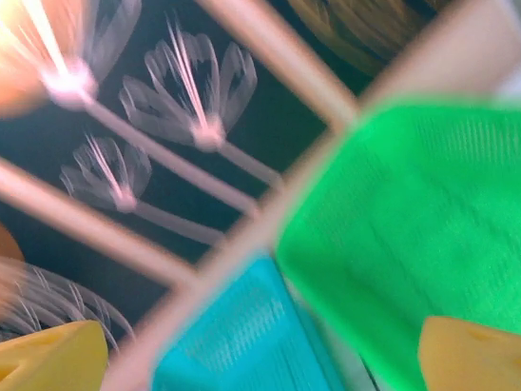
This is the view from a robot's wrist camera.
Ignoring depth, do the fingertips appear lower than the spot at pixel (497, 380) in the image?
no
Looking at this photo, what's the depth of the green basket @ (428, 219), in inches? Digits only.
17.8
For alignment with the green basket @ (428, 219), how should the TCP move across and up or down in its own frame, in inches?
8.2 to the right, then 5.9 down
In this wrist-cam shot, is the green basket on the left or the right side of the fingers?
right
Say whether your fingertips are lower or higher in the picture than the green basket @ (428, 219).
lower
